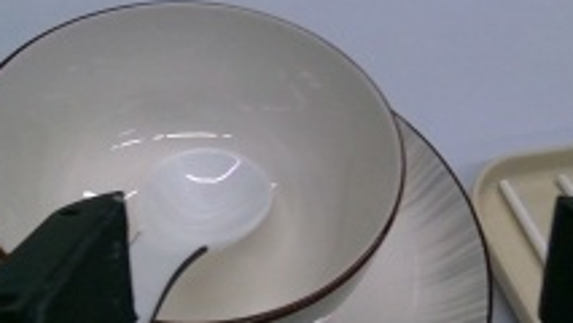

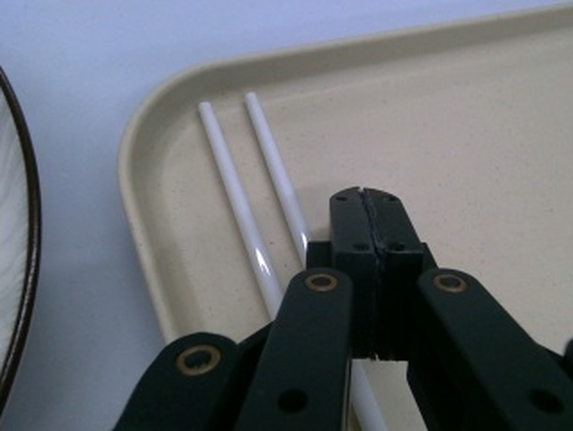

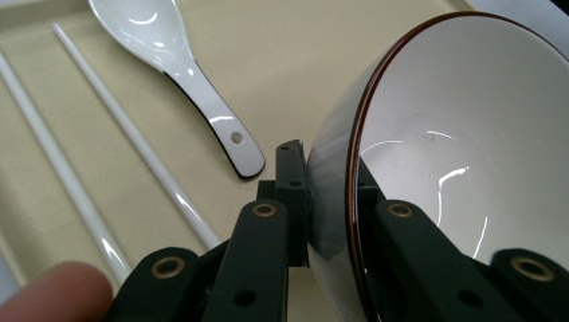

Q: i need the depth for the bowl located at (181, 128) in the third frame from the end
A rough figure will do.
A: 20 cm
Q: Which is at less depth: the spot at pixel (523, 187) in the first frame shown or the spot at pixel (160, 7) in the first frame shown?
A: The spot at pixel (160, 7) in the first frame shown
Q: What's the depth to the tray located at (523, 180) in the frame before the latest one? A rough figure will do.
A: 13 cm
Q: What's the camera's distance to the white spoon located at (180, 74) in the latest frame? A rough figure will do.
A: 15 cm
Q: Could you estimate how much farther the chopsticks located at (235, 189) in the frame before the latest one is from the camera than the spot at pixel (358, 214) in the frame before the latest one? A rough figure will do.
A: 2 cm
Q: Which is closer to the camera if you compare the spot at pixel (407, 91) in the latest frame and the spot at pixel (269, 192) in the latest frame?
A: The spot at pixel (269, 192) in the latest frame
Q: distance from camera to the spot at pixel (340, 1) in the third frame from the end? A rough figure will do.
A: 33 cm
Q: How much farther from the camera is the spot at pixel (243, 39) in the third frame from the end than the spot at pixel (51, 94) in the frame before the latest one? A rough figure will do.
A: 8 cm
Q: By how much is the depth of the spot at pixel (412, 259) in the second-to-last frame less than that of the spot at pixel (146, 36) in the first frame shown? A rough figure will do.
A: 12 cm
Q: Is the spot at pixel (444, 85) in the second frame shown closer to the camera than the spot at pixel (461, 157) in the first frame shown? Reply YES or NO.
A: YES
